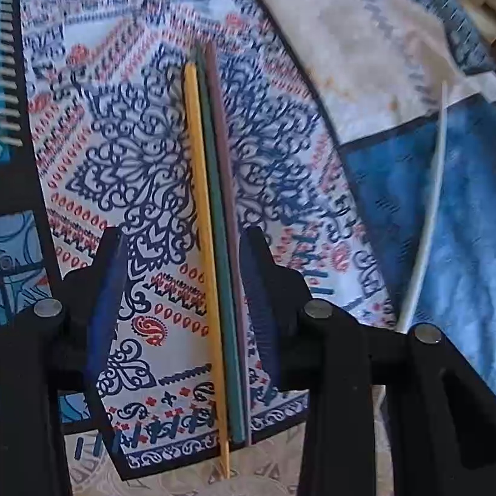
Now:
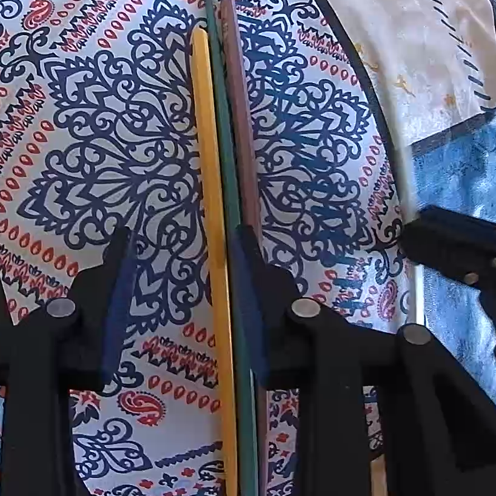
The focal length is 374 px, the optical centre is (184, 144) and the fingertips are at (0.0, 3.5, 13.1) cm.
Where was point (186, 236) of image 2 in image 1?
[182, 203]
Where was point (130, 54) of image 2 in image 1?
[143, 83]
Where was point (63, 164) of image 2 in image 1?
[98, 156]
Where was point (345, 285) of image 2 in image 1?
[301, 240]
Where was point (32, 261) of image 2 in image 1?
[75, 220]
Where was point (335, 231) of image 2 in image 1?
[290, 200]
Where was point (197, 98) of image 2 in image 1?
[188, 112]
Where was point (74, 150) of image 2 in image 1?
[105, 146]
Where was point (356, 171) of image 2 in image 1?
[307, 158]
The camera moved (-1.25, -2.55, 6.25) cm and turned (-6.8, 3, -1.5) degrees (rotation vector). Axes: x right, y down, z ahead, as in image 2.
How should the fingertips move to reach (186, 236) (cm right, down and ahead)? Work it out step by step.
Same point in image 1: (182, 203)
Lens distortion: small
Corrected for the turn = (182, 203) rotated by (6.8, -3, 1.5) degrees = (162, 158)
Disparity in y = 158 - 236 = -78 px
Pixels from centre = 158 - 144 = 14 px
Depth = (focal length · move down - pixels from centre · move ahead) / disparity = (374 · (-2.55) - 14 · 6.25) / (-78) = (-953.7 - 87.5) / (-78) = -1041.2 / (-78) = 13.3 cm
Right of the camera = (x - centre x) · depth / focal length = (186 - 184) · 13.3 / 374 = 0.1 cm
Down from the camera = (y - centre y) · depth / focal length = (236 - 144) · 13.3 / 374 = 3.3 cm
From the fingertips = (right, down, depth) - fingertips = (0.1, 3.3, 13.3) - (0.0, 3.5, 13.1) = (0.1, -0.2, 0.2) cm
Would closing now pinch that exact spot? yes
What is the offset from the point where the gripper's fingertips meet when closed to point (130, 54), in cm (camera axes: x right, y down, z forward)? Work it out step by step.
Same point in image 1: (143, 83)
Lens distortion: too large to triangulate
Estimated depth ≈ 14.5 cm
Right of the camera ≈ -2.2 cm
Down from the camera ≈ -3.6 cm
From the fingertips = (right, down, depth) - fingertips = (-2.2, -3.6, 14.5) - (0.0, 3.5, 13.1) = (-2.2, -7.1, 1.4) cm
Would closing now pinch that exact spot? no
